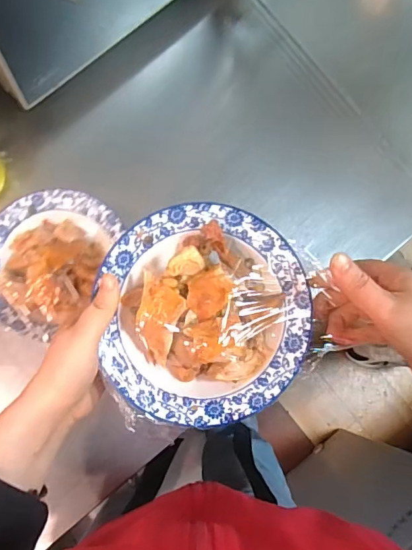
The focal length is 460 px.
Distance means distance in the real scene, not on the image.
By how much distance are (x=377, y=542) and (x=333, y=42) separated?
0.654 m

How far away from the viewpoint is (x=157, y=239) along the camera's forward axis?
37.1cm

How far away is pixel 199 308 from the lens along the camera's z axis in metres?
0.350

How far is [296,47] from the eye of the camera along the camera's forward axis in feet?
2.270

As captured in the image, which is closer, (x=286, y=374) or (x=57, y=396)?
(x=57, y=396)

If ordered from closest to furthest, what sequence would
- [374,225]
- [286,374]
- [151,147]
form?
[286,374] → [374,225] → [151,147]

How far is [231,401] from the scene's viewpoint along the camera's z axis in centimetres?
36.2

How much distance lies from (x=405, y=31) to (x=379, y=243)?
318 mm

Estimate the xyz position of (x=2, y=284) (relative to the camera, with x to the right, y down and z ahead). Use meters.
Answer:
(-0.228, 0.011, 0.508)

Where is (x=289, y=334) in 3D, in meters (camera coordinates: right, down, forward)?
(0.068, 0.049, 0.372)

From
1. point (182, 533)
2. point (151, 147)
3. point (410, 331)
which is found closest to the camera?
point (182, 533)

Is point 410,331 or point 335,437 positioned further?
point 335,437

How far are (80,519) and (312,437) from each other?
2.856 ft

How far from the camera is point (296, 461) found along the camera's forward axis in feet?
3.927

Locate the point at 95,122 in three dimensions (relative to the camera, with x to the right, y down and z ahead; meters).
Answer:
(-0.164, -0.222, 0.690)

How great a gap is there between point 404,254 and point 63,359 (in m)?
1.247

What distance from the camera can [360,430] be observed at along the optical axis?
1259 millimetres

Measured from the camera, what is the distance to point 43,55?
587mm

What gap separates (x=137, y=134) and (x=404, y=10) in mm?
422

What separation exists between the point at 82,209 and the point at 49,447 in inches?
11.24

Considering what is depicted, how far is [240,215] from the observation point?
14.74 inches

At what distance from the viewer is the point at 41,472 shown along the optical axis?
33.6 centimetres
